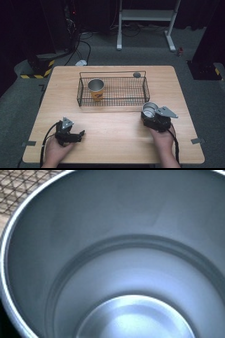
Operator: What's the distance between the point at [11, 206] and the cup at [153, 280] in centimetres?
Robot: 19.3
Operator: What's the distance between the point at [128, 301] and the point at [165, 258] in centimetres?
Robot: 2.9
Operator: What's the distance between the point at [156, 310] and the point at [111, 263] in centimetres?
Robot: 3.1
